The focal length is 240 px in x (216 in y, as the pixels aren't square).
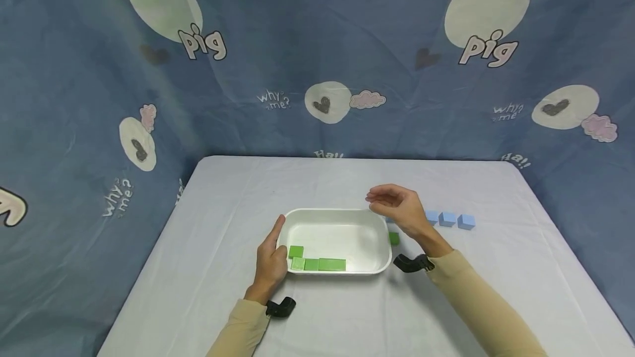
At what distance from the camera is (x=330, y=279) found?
53.0 centimetres

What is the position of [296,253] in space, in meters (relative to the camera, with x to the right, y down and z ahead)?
(-0.066, 0.191, 0.549)

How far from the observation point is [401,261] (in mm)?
453

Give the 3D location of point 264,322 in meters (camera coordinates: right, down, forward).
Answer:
(-0.111, 0.289, 0.432)

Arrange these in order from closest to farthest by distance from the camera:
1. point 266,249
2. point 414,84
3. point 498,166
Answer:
point 266,249 < point 414,84 < point 498,166

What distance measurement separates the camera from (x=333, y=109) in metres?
0.64

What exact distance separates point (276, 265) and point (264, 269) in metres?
0.02

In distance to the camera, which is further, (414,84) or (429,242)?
(414,84)

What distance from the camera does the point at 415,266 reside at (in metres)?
0.44

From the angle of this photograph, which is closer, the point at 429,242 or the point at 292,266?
the point at 429,242

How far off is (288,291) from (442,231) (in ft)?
1.33

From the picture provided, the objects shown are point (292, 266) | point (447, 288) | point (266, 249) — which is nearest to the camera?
point (447, 288)

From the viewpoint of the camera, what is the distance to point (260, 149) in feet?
2.59

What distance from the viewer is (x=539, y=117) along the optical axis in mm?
636

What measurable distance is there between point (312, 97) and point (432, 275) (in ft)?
1.67

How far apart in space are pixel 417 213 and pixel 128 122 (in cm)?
60.3

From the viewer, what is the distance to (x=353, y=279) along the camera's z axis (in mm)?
531

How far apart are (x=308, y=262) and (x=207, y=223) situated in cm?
29.3

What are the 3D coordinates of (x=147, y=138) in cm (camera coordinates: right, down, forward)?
(-41.2, -10.1, 55.5)

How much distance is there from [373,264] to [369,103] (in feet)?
1.46

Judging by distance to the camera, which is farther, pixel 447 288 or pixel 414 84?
pixel 414 84

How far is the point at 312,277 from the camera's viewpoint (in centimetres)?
52.5

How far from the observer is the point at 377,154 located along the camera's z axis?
789mm
